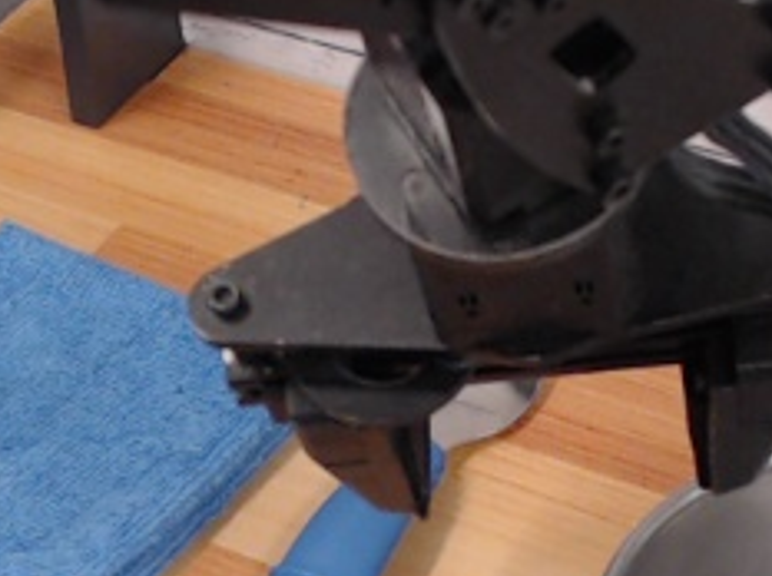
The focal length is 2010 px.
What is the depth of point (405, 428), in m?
0.337
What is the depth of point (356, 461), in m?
0.323
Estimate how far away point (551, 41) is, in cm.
20.1
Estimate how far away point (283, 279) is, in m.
0.300
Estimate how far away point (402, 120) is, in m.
0.252
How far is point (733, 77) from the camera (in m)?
0.229
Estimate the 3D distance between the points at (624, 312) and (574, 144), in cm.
6.6
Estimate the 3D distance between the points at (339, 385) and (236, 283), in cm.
2.3
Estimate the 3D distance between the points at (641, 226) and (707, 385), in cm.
2.9
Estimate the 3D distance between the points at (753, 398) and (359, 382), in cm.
6.1
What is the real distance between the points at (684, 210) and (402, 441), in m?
0.065
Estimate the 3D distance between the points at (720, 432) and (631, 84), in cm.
11.1
